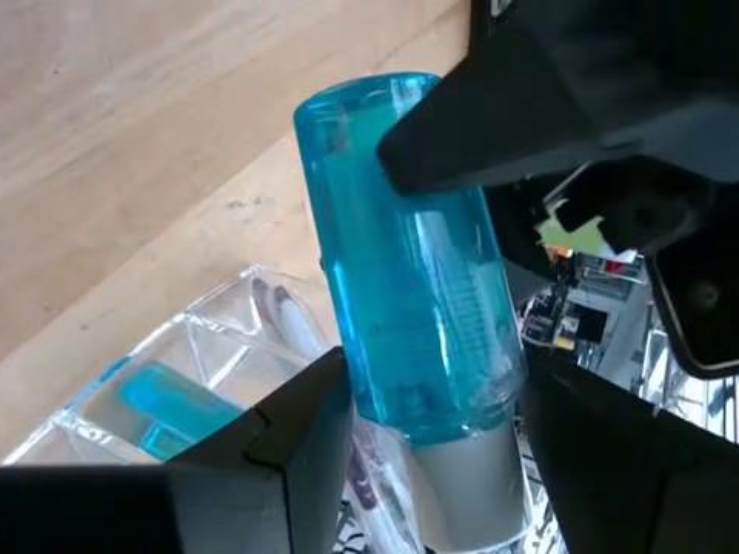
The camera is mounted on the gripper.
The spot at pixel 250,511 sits 0.049 metres from the camera.
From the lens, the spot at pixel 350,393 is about 0.094 metres away.
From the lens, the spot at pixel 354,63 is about 0.322 metres away.
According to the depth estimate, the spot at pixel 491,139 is 0.083 metres from the camera.
